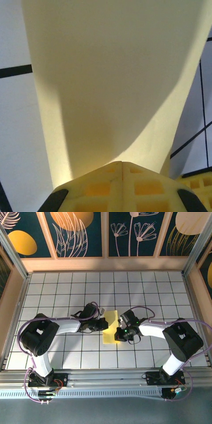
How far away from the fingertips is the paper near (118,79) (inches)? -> roughly 1.9 in
